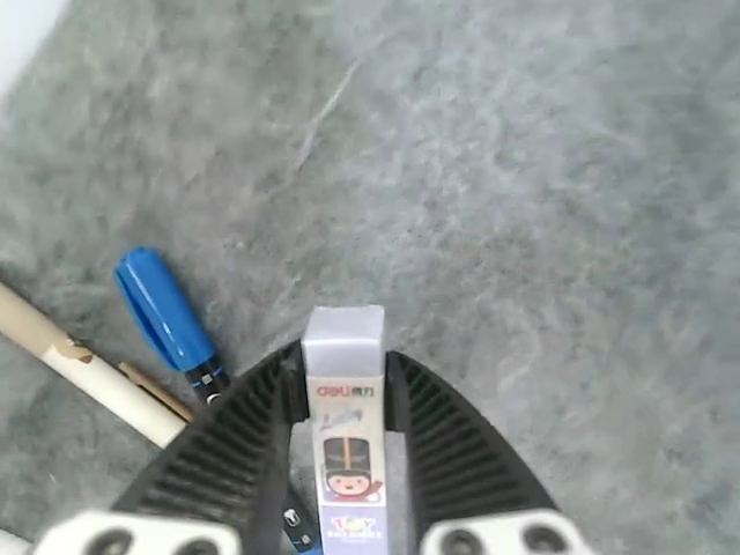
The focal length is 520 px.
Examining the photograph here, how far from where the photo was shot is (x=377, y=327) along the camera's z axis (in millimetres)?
126

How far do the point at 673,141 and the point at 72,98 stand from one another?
0.190 metres

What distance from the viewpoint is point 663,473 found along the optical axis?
0.613 feet

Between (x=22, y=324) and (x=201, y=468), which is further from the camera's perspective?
(x=22, y=324)

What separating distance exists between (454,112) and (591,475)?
0.135 metres

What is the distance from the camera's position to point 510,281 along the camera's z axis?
173mm

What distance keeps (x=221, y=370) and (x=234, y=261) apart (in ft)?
0.119

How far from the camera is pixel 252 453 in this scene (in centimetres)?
9.6

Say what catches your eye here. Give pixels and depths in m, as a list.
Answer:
- eraser (345, 439): 0.128 m
- blue pen (163, 305): 0.163 m
- wooden pencil (81, 370): 0.171 m

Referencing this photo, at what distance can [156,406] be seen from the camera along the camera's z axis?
6.89 inches

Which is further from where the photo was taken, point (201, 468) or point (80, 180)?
point (80, 180)

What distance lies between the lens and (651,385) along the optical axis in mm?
181

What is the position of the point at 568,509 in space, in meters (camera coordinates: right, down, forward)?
(0.068, 0.083, 0.188)

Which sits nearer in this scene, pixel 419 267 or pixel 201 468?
pixel 201 468

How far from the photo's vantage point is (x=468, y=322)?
0.175 metres

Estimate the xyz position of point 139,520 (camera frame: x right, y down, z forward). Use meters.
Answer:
(-0.035, 0.035, 0.075)

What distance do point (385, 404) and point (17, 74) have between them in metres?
0.150

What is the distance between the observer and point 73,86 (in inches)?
6.30
